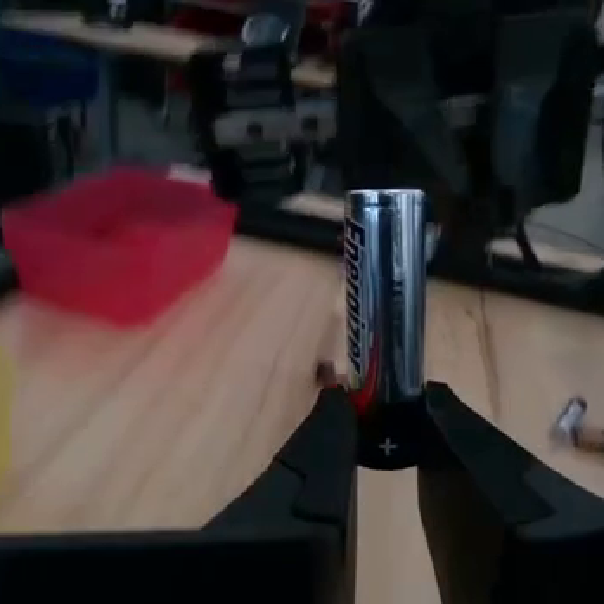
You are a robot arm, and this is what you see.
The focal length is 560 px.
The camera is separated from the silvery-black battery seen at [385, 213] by 96 millimeters.
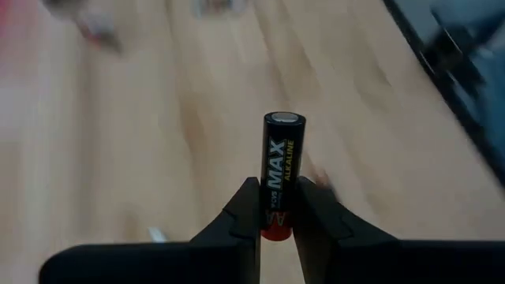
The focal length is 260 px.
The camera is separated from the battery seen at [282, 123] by 81 millimeters.
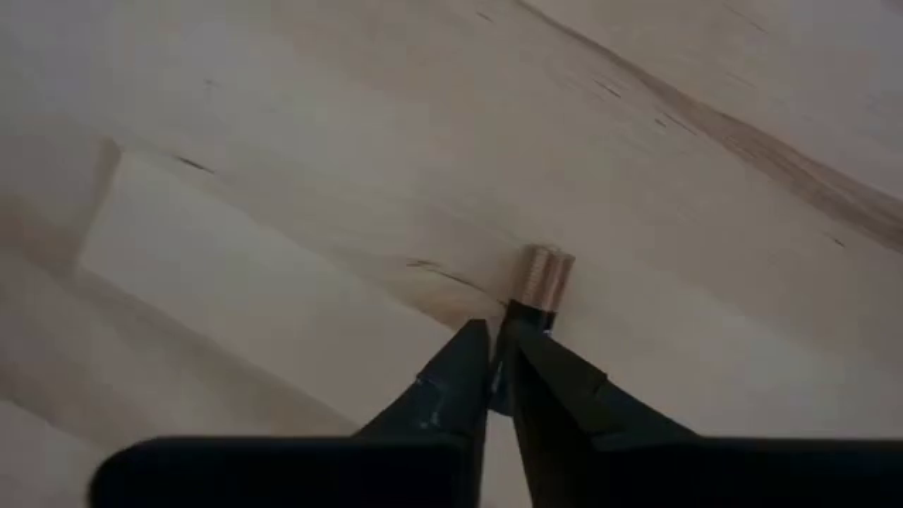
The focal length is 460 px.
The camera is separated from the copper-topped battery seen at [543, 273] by 130 millimeters.
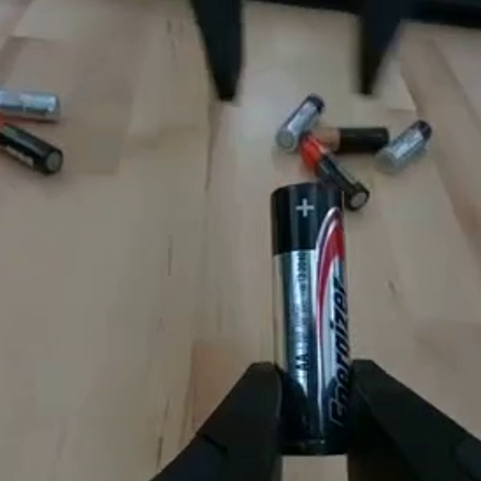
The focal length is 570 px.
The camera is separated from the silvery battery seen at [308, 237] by 109 millimeters.
